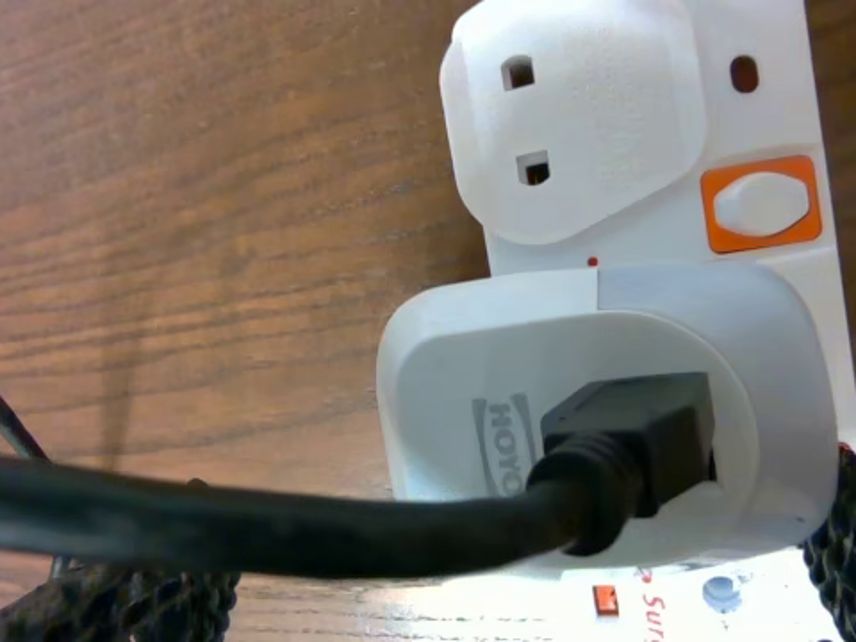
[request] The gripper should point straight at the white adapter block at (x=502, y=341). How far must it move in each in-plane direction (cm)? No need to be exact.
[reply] right by 0 cm, up by 3 cm
